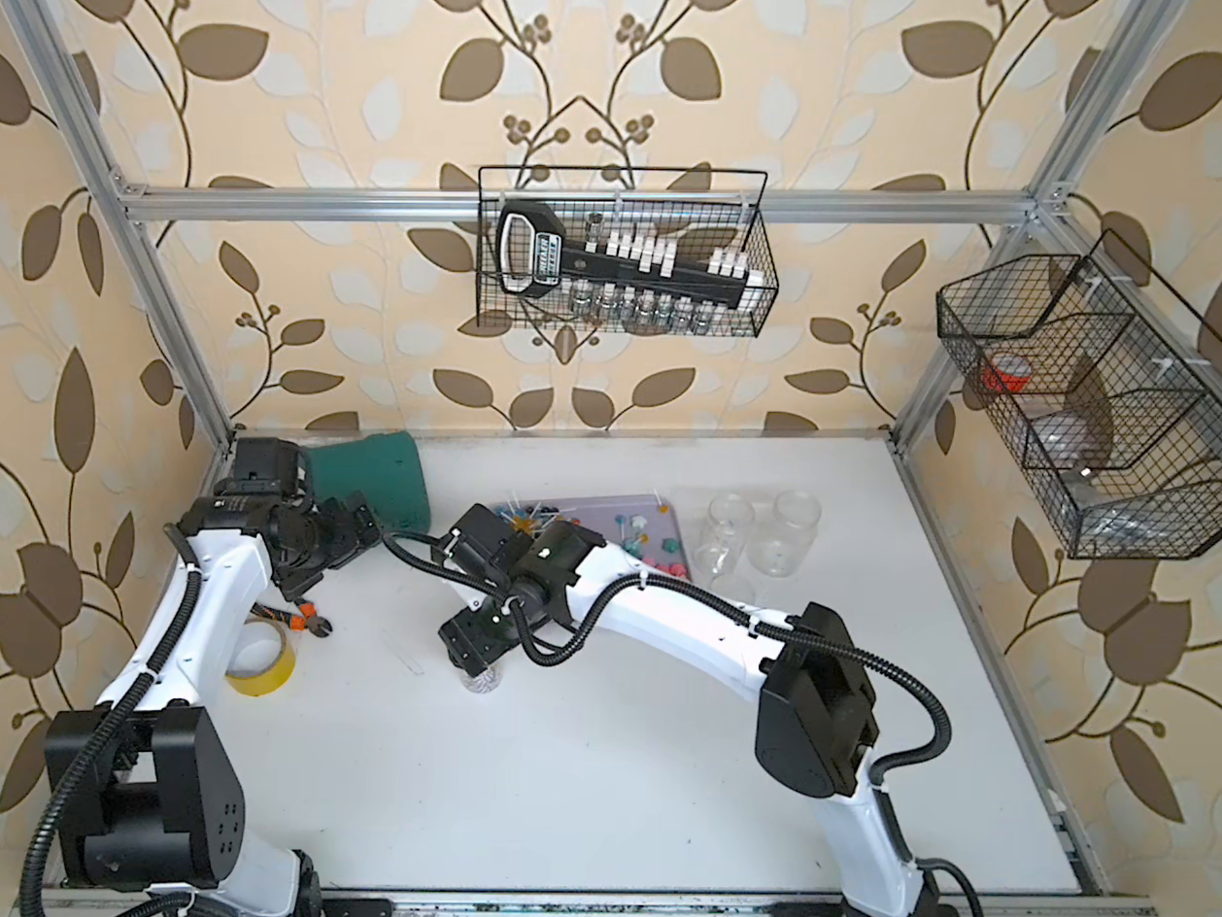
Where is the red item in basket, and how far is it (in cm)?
(1010, 376), 82.5 cm
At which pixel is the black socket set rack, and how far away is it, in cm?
(619, 281), 87.1 cm
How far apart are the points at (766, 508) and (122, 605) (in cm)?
89.2
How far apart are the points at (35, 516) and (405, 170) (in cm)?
60.9
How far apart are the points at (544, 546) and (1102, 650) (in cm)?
72.1
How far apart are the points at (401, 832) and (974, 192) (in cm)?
117.5
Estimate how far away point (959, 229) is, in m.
0.978
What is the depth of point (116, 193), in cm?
91.3
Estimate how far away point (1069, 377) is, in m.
0.847
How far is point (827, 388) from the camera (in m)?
1.184
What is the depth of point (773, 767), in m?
0.566
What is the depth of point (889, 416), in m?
1.235
